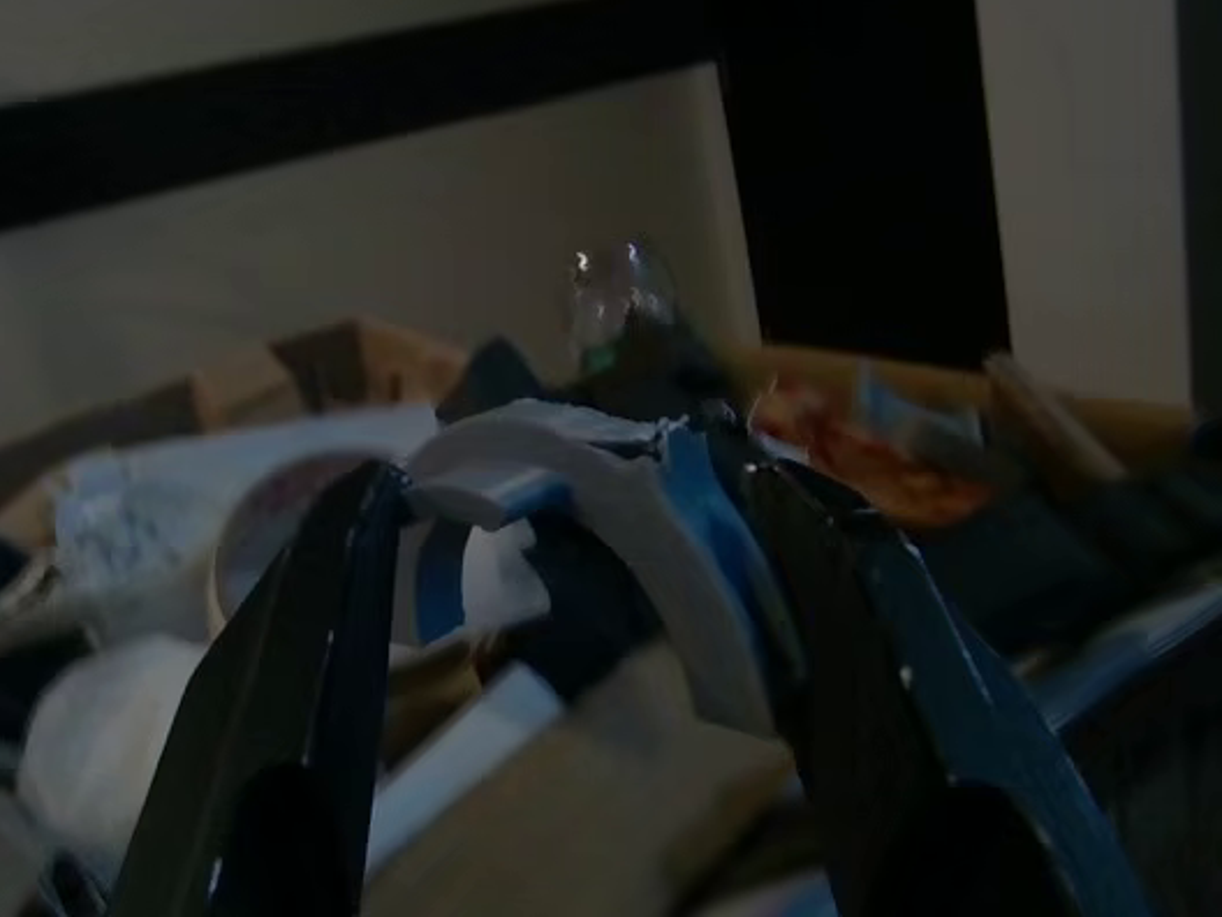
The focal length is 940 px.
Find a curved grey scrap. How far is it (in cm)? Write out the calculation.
Position in the image: (531, 455)
Endpoints: (478, 416), (798, 646)
Size in the image = sqrt((798 - 478)^2 + (646 - 416)^2) = 394 px
Physical size ≈ 4.2 cm
Depth = focal length * physical size / size in the image = 940 * 4.2 / 394 = 10.0 cm
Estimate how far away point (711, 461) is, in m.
0.10
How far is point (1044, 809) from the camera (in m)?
0.06
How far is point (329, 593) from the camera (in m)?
0.08
